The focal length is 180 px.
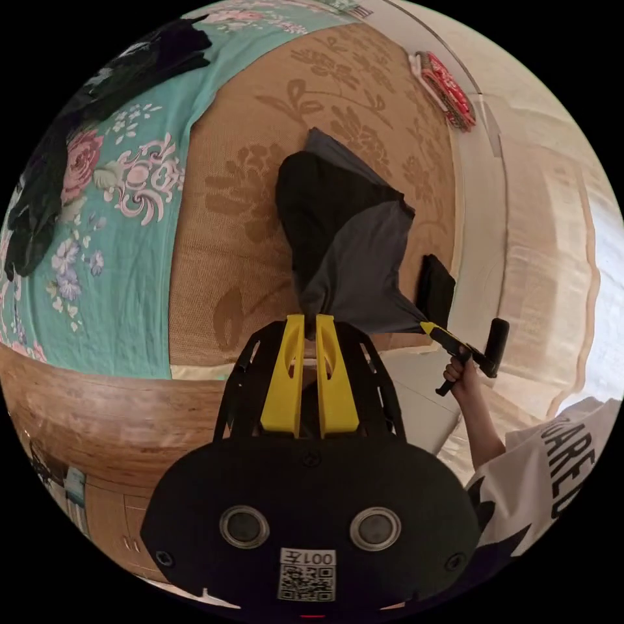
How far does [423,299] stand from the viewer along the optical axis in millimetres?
518

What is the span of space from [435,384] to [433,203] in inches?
38.74

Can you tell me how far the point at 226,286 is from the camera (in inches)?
8.67

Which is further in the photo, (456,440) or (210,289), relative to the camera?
(456,440)

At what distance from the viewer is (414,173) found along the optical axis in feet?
1.306

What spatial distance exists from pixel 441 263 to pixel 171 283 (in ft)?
2.453

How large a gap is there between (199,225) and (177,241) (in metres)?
0.033

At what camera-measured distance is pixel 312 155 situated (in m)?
0.232

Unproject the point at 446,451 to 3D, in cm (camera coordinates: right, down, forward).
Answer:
(81.4, 82.2, 75.4)

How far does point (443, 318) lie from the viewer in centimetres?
64.3

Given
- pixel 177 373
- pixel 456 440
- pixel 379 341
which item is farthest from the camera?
pixel 456 440

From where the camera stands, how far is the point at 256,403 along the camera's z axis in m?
0.067

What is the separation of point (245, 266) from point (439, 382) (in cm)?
118.6

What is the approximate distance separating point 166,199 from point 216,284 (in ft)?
0.408

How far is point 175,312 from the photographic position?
188mm

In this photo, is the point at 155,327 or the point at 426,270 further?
the point at 426,270

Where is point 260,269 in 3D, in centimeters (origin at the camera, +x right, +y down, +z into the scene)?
(-7.4, -6.6, 24.2)

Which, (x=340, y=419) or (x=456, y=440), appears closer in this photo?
(x=340, y=419)

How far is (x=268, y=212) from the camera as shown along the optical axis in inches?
9.02

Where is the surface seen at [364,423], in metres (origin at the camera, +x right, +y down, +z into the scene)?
(0.019, 0.040, 0.061)

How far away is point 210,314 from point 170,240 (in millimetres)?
104

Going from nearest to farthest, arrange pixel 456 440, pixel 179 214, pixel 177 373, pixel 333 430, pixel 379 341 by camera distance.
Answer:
1. pixel 333 430
2. pixel 179 214
3. pixel 177 373
4. pixel 379 341
5. pixel 456 440

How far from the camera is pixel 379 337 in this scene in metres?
0.439
